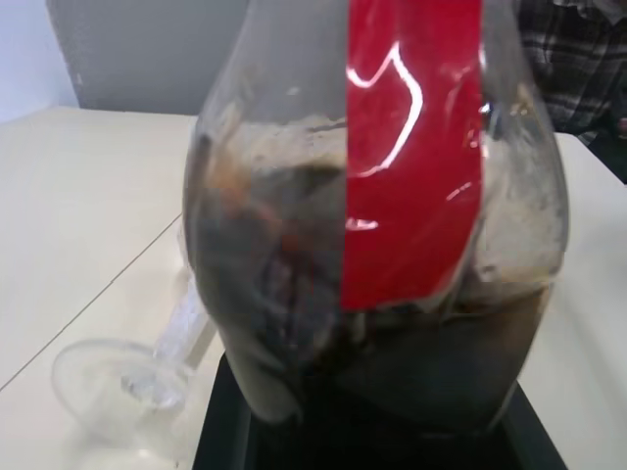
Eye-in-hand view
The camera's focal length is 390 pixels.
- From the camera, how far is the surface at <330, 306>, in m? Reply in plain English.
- Its depth is about 0.067 meters.
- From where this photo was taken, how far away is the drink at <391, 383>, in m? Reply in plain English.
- Close to 0.068 meters.
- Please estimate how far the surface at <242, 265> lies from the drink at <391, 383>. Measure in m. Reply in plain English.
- Estimated: 0.034 meters.
